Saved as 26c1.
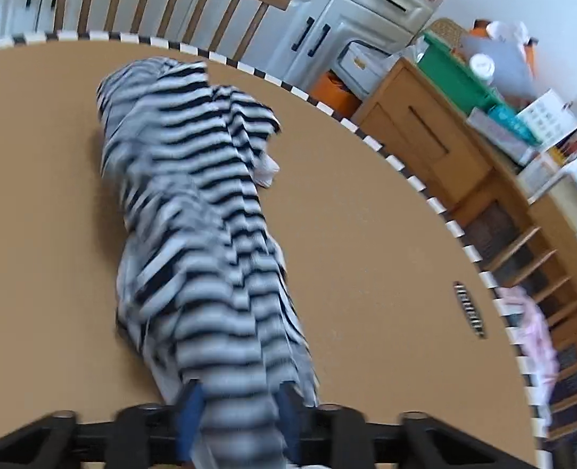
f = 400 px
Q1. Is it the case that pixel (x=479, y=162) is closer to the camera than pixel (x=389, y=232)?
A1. No.

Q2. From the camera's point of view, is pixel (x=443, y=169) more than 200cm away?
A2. No.

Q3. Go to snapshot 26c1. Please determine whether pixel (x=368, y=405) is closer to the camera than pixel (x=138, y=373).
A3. No.

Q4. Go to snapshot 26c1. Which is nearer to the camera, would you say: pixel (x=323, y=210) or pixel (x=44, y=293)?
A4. Pixel (x=44, y=293).

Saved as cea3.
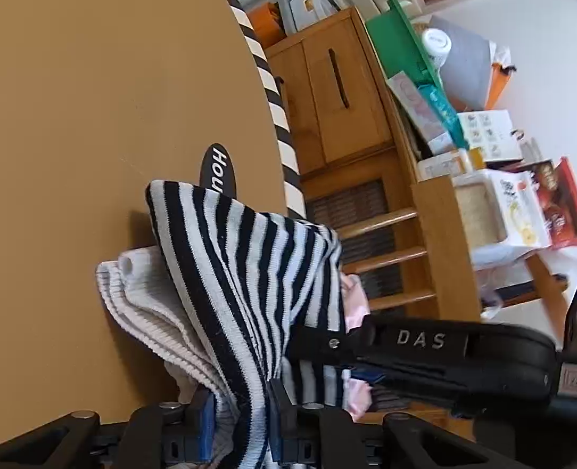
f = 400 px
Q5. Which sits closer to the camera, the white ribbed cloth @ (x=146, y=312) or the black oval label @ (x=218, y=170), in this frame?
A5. The white ribbed cloth.

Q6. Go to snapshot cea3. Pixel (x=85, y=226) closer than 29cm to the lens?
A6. Yes.

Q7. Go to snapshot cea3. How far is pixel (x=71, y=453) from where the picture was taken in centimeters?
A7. 6.1cm.

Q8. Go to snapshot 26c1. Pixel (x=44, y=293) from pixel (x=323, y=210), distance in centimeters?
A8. 27.7cm.

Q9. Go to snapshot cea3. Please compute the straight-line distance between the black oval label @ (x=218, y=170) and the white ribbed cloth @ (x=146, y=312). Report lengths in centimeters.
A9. 12.0cm.

